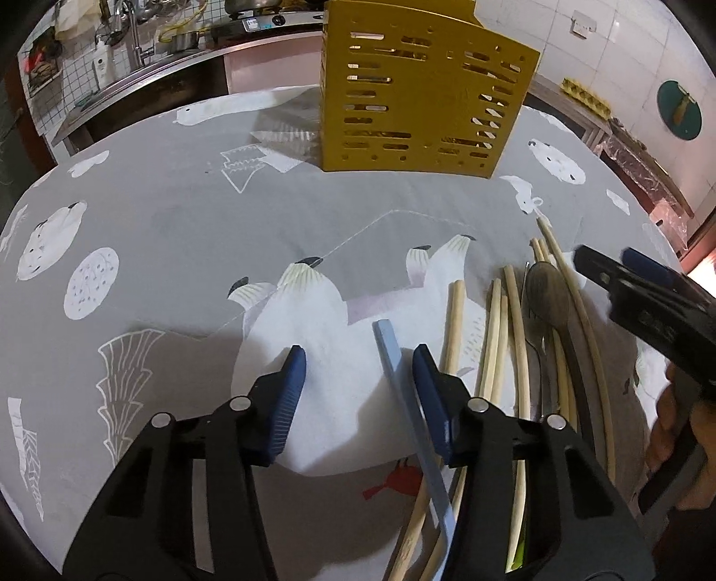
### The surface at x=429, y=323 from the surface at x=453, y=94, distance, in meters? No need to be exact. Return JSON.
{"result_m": 0.15}

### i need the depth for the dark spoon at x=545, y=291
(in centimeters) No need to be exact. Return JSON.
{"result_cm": 14}

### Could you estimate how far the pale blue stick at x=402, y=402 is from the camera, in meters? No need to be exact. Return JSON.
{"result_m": 0.11}

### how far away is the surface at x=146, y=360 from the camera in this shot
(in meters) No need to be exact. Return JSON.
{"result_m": 0.11}

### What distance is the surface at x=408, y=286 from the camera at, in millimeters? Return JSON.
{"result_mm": 146}

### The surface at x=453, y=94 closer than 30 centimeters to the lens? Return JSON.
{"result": true}

